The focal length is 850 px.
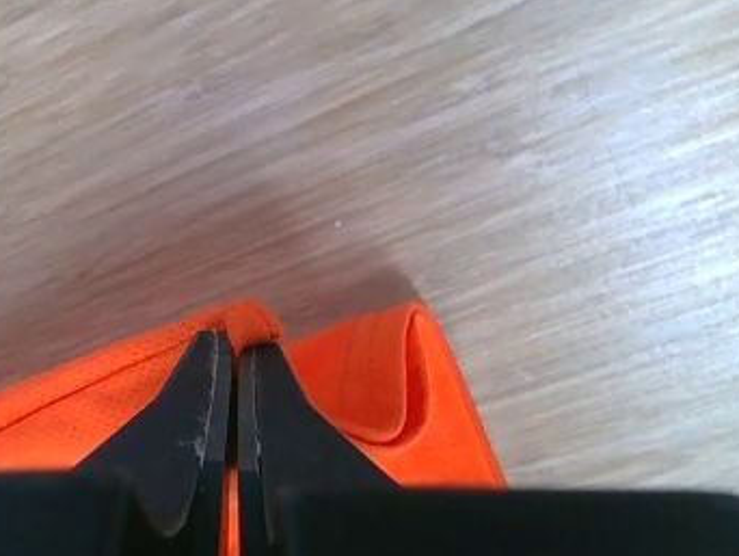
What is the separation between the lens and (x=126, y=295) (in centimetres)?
24.0

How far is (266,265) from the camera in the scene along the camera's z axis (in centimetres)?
23.5

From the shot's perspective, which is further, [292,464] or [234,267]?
[234,267]

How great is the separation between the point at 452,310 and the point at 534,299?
0.071 ft

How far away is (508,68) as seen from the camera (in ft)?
0.72

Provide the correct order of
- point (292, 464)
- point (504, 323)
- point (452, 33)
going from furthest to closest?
point (504, 323), point (452, 33), point (292, 464)

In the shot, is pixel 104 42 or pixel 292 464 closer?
pixel 292 464

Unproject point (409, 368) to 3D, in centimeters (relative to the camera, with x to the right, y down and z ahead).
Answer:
(1.0, 2.3, 22.0)

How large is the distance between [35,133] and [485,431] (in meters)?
0.15

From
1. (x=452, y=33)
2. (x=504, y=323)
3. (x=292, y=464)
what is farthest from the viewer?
(x=504, y=323)

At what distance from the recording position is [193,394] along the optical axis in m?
0.11

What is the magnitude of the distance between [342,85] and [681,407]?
0.412ft

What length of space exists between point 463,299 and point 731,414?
0.08 meters

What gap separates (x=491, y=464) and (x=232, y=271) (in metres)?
0.09

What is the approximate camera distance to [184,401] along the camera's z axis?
105 millimetres

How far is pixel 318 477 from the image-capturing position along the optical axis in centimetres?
8.5

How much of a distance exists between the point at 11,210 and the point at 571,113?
156 mm

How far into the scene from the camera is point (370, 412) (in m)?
0.21

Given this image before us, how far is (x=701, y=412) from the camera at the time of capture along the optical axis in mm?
242

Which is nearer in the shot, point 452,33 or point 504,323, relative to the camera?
point 452,33

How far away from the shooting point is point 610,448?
24.5cm

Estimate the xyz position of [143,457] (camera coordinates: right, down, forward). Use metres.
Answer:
(-0.024, 0.019, 0.087)

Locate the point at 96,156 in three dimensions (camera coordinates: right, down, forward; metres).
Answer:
(-0.077, -0.034, 0.229)
